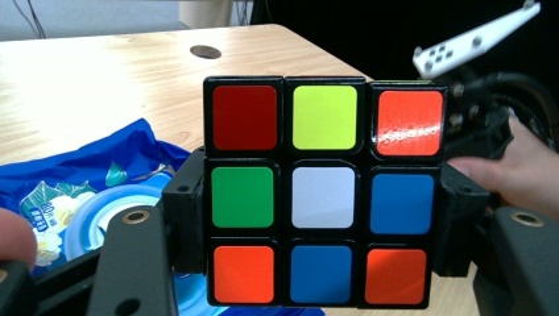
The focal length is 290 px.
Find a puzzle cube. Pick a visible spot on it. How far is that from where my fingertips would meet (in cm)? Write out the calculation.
Where the fingertips would meet: at (304, 162), depth: about 11.2 cm
Puzzle cube: at (322, 198), depth: about 7.1 cm
Forward = object depth - fingertip depth = 7.1 - 11.2 = -4.1 cm
Right of the fingertips: about 0.1 cm
Down from the fingertips: about 0.8 cm
Distance = sqrt(forward^2 + right^2 + down^2) = sqrt((-4.1)^2 + 0.1^2 + 0.8^2) = 4.2 cm
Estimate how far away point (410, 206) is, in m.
0.070
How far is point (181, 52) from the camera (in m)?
0.438
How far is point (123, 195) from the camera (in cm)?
18.8
